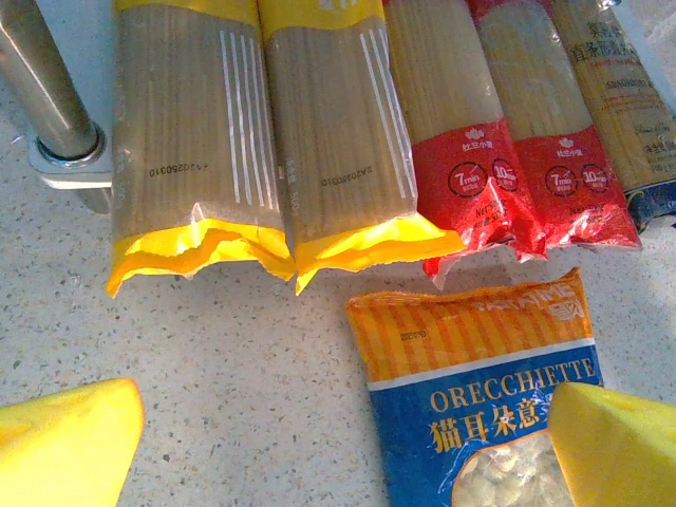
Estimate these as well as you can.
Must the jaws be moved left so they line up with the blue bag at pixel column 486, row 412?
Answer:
No
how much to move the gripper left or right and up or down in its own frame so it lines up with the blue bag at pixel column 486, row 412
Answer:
Right: 3.3 inches, down: 4.7 inches
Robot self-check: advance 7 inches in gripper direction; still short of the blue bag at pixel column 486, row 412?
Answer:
No
